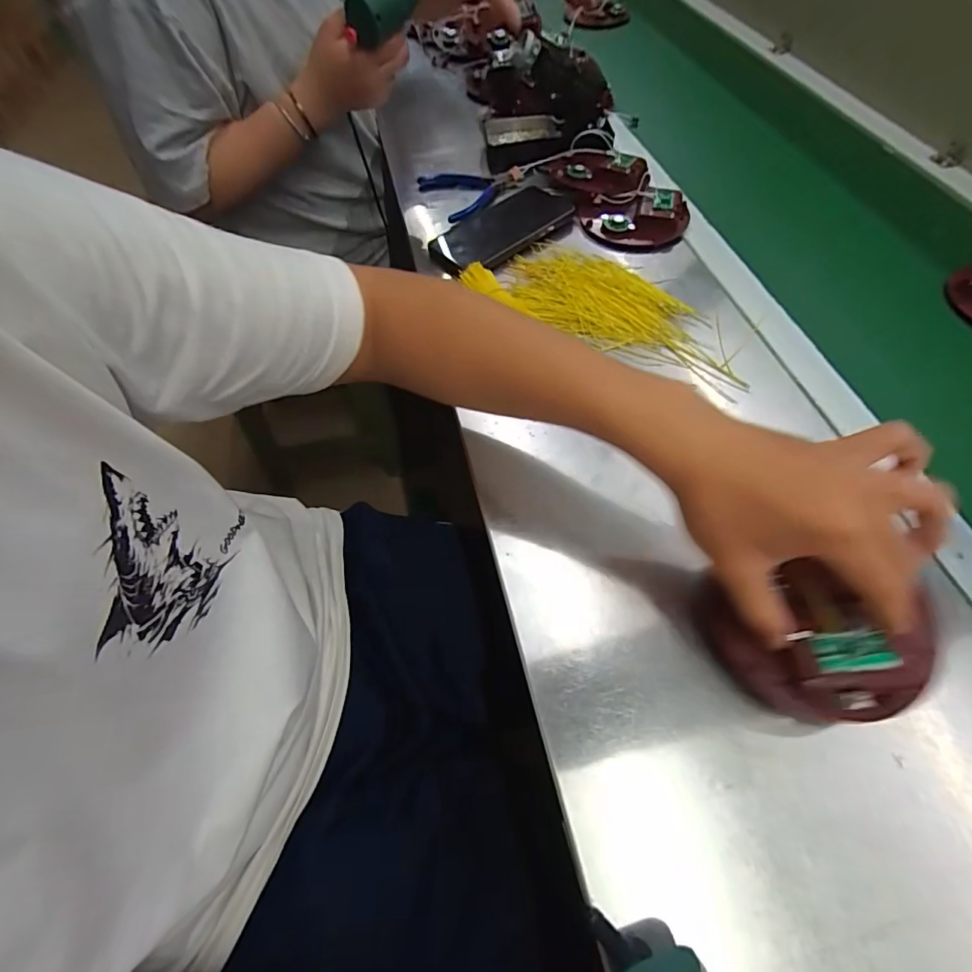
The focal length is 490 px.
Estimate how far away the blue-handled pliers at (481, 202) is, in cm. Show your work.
Edge pixels: (417, 180), (509, 180)
Physical size across the line of sight ≈ 11.7 cm
Size in the image = 509 - 417 = 92 px
Distance from the camera = focal length * physical size / size in the image = 490 * 11.7 / 92 = 62.3 cm
